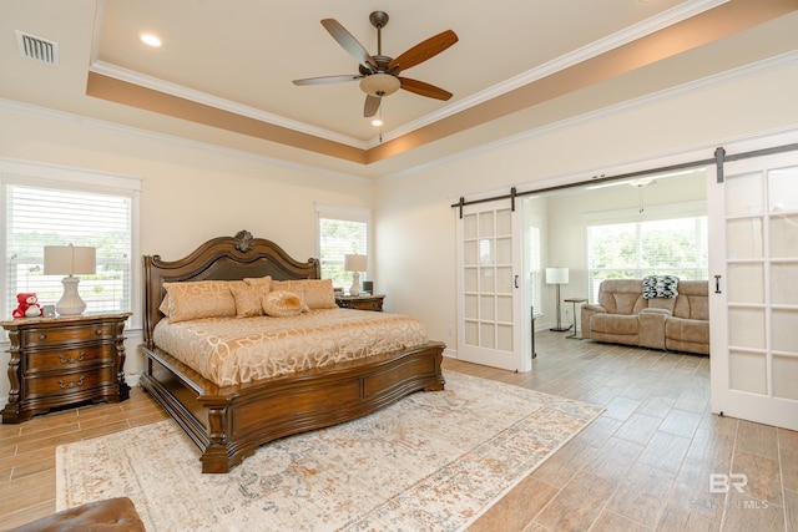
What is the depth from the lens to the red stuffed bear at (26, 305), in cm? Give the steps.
Edges: (11, 312), (42, 312)
Real span across the view ≈ 26.8 cm
Span in the image = 42 - 11 = 31 px
Focal length ≈ 370 px
Distance from the camera = focal length * real span / span in the image = 370 * 26.8 / 31 = 319.9 cm
